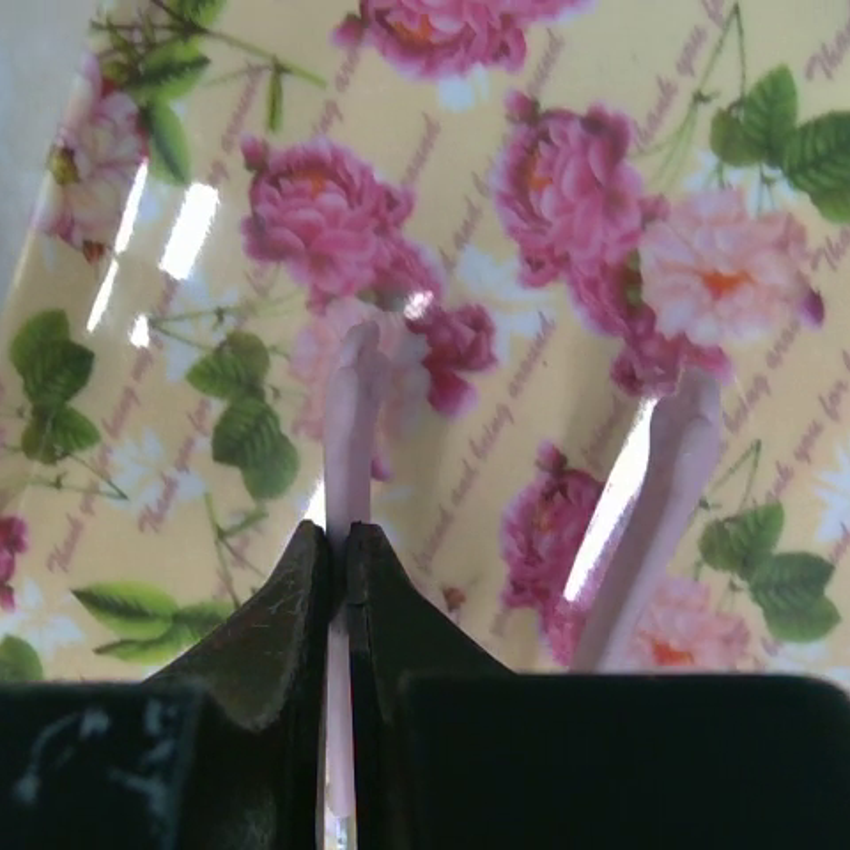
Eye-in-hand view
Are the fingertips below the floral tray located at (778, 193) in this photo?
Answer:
yes
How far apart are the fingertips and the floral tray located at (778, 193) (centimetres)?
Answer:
10.6
